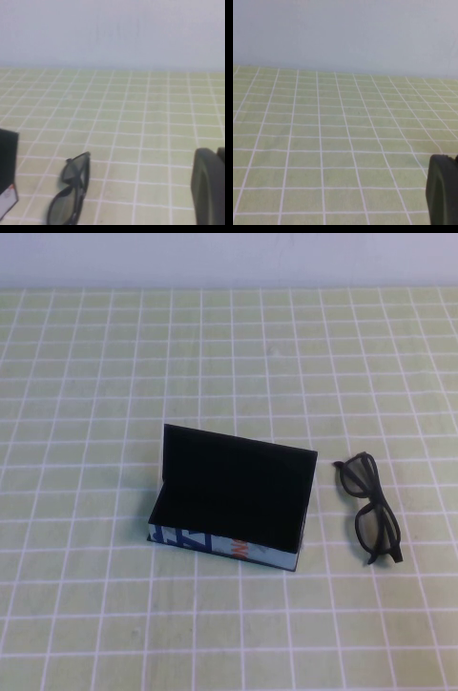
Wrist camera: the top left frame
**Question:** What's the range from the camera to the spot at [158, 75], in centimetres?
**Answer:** approx. 76.6 centimetres

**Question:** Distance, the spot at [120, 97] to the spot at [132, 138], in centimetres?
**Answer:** approx. 16.5 centimetres

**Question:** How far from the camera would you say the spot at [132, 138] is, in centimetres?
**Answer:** approx. 52.7 centimetres

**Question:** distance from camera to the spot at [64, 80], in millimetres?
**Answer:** approx. 756 millimetres

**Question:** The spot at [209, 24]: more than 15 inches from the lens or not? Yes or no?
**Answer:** yes

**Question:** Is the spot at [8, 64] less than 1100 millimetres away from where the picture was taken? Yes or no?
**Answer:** yes

